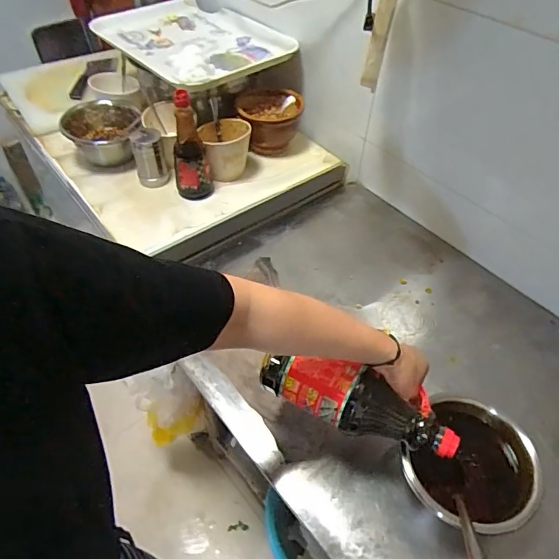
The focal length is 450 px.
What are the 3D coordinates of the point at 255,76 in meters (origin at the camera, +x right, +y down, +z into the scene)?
(-0.052, -0.436, 0.964)

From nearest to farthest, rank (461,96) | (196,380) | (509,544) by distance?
1. (509,544)
2. (196,380)
3. (461,96)

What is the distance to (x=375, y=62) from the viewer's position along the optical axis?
755mm

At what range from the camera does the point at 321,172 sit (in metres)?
1.00

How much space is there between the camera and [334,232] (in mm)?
969

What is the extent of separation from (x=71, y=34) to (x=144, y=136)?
1022mm

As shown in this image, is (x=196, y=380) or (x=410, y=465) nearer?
(x=410, y=465)

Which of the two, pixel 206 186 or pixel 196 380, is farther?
pixel 206 186

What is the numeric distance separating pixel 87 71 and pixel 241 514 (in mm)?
1241

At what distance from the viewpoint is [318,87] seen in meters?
1.01

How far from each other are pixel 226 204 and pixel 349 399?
493 millimetres

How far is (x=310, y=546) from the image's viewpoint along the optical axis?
3.393ft

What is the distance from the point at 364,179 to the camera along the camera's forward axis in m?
1.03

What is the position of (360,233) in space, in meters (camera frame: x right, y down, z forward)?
(0.175, -0.099, 0.967)

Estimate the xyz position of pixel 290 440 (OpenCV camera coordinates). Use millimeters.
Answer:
(17, 237, 660)

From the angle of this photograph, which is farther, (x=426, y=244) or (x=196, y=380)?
(x=426, y=244)

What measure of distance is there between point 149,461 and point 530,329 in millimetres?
1071

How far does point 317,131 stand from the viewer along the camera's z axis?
1.06m

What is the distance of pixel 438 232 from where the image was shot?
3.132ft

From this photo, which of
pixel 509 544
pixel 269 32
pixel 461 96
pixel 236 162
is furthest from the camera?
pixel 269 32

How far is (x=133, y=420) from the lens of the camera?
4.456ft

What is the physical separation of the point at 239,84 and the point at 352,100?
0.25 meters

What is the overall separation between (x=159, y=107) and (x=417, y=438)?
795mm
